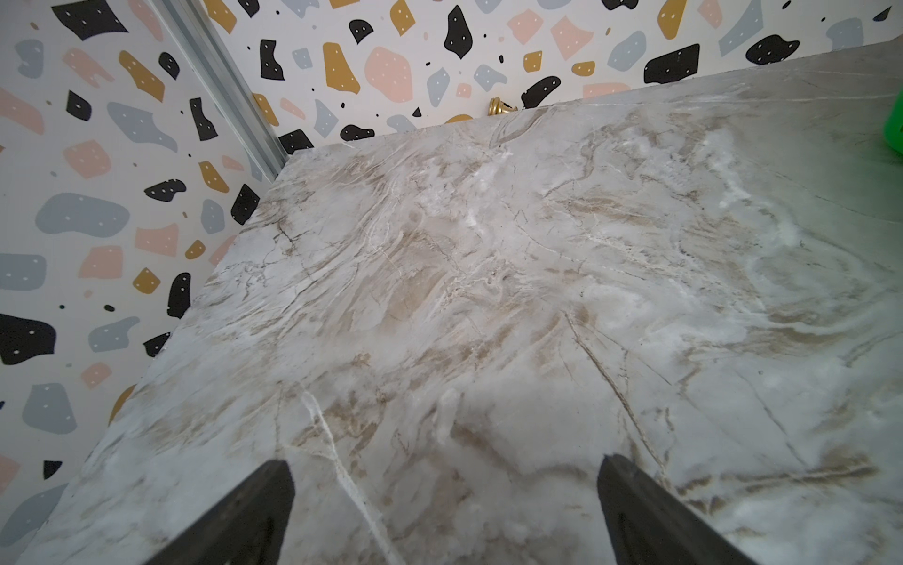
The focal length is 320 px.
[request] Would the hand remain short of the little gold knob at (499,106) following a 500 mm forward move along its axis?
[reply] no
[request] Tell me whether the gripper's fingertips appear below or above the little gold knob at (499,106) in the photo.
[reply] below
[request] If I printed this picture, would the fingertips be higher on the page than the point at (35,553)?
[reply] yes
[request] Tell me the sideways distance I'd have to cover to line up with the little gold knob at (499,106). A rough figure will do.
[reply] 7 cm to the right
